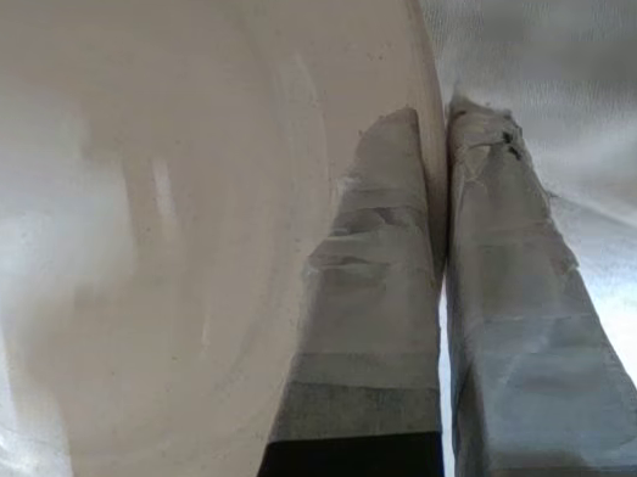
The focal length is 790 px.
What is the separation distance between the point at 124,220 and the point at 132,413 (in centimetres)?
4.4

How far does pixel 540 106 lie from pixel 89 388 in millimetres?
135

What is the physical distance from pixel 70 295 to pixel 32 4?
0.067 meters

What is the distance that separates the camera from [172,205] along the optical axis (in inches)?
6.86

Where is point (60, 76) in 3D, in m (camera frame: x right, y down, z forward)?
(-0.059, -0.037, 0.181)

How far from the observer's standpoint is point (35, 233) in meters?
0.189

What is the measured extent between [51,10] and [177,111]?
0.039 m

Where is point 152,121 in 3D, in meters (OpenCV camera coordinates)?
(-0.036, -0.026, 0.173)

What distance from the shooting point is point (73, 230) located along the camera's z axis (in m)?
0.186

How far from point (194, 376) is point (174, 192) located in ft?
0.133

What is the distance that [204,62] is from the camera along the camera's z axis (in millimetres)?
166

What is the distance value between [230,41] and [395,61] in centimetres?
4.2

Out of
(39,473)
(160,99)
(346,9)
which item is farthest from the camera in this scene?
(39,473)

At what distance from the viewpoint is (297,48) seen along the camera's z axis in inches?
6.06

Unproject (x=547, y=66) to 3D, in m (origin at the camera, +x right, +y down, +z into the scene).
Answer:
(0.060, -0.045, 0.198)

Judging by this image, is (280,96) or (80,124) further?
(80,124)

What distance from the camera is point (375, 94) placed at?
145 millimetres

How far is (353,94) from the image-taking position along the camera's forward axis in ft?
0.489

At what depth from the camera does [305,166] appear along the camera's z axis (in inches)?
6.21

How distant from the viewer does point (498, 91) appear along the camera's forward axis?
0.209m

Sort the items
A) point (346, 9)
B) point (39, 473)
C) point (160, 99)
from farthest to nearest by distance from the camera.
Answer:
point (39, 473)
point (160, 99)
point (346, 9)

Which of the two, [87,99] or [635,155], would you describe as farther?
[635,155]

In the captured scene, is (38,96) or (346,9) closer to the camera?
(346,9)
